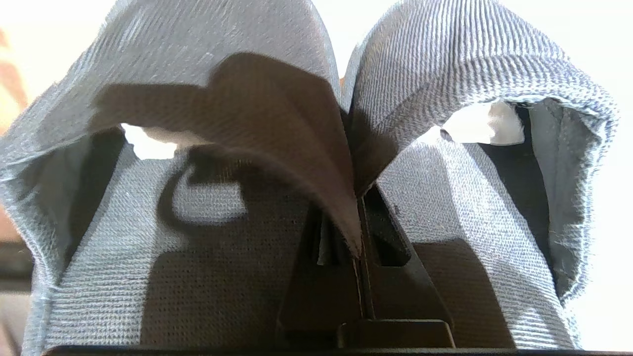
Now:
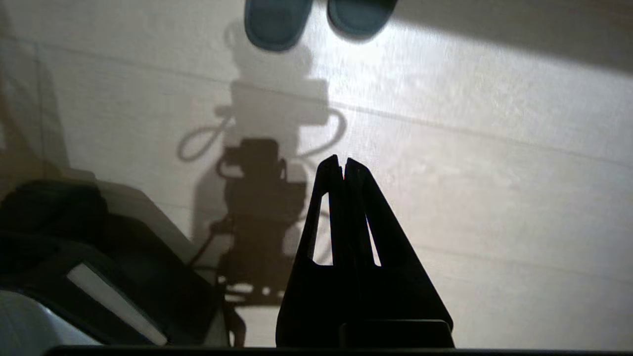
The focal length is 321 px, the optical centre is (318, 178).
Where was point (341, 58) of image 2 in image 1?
[343, 32]
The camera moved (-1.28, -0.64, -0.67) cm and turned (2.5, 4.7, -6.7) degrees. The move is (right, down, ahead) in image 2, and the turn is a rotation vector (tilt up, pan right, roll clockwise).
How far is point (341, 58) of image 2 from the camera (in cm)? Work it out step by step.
Same point in image 1: (343, 32)
Lens distortion: small
Without the rotation = (343, 32) rotated by (-2.5, -4.7, 6.7) degrees = (332, 52)
Parallax in x = 332 − 341 = -9 px, too small to triangulate
Depth ≈ 42.8 cm
